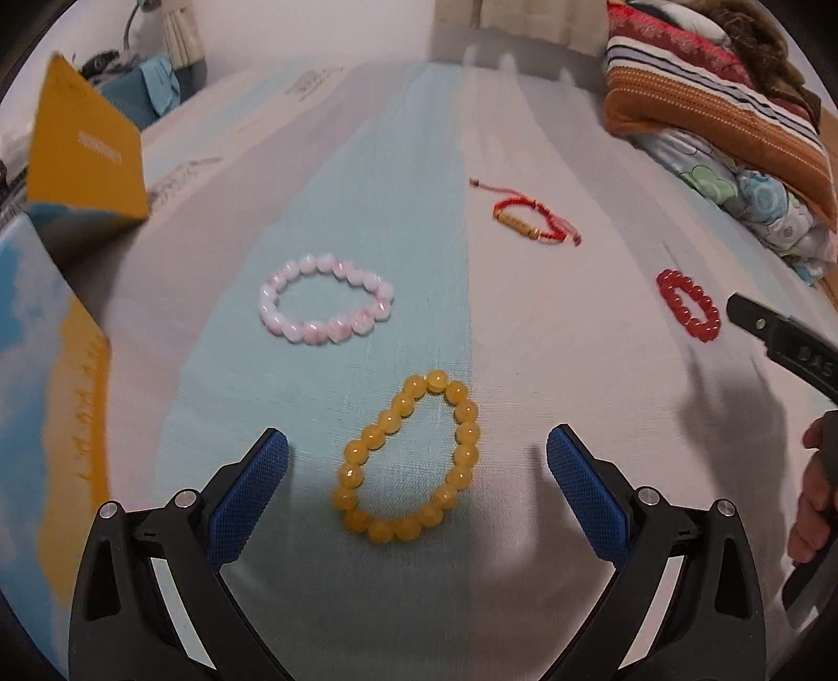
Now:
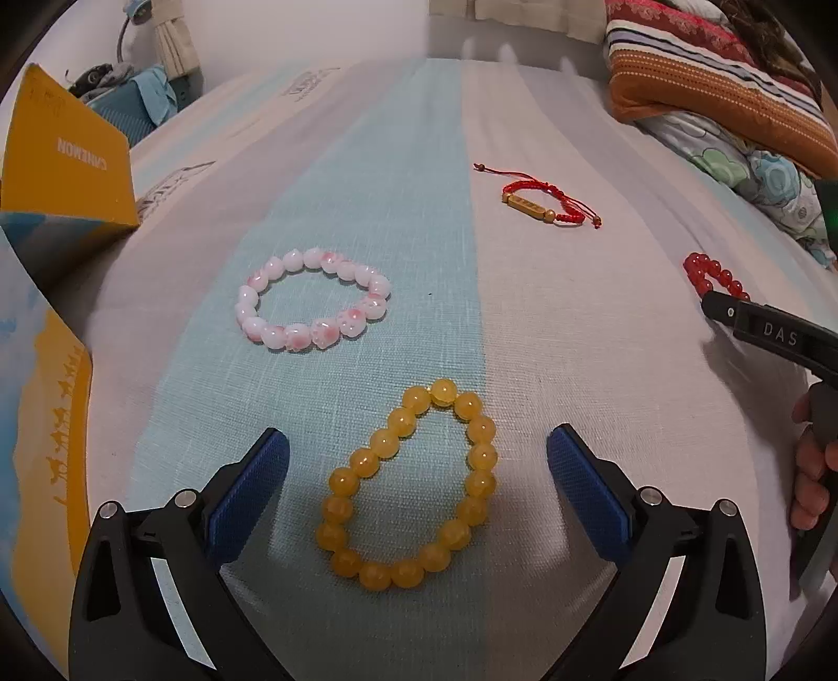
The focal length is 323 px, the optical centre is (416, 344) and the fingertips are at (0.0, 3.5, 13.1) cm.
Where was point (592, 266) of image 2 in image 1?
[569, 280]
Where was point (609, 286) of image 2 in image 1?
[584, 299]
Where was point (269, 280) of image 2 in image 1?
[287, 281]
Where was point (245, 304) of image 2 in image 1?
[266, 301]
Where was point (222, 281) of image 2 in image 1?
[241, 278]
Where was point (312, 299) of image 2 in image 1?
[326, 300]
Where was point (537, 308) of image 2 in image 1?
[519, 316]
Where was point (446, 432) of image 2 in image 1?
[438, 413]
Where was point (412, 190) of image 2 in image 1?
[413, 203]
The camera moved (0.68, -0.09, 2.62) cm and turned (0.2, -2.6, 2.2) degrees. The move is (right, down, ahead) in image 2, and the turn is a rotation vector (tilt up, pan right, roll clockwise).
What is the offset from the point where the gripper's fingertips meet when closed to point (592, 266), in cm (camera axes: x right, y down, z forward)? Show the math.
Match in image 1: (569, 280)
Lens distortion: too large to triangulate
Depth ≈ 16.4 cm
Right of the camera ≈ 10.2 cm
Down from the camera ≈ -4.6 cm
Offset = (right, down, depth) − fingertips = (10.2, -4.6, 16.4) − (0.0, 3.5, 13.1) = (10.2, -8.1, 3.3) cm
Between the fingers? no
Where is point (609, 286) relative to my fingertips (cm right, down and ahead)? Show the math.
Match in image 1: (584, 299)
Lens distortion: too large to triangulate
Depth ≈ 15.4 cm
Right of the camera ≈ 10.7 cm
Down from the camera ≈ -3.2 cm
Offset = (right, down, depth) − fingertips = (10.7, -3.2, 15.4) − (0.0, 3.5, 13.1) = (10.7, -6.7, 2.3) cm
Between the fingers? no
